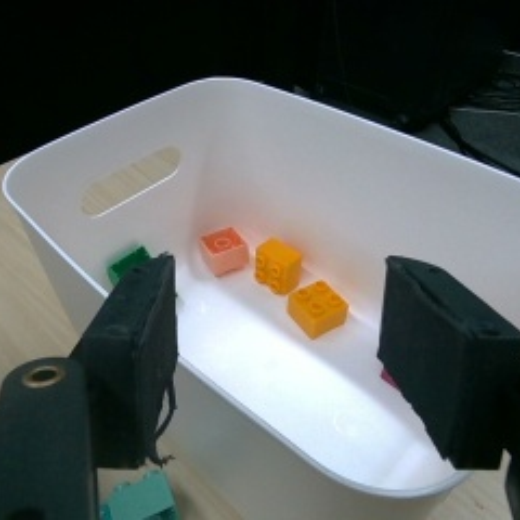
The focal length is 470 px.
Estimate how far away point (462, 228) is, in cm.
26.3
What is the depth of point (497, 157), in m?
1.65
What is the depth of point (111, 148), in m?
0.30
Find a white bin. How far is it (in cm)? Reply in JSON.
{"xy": [408, 189], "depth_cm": 27.8}
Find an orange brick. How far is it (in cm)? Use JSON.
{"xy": [319, 308], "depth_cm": 33.2}
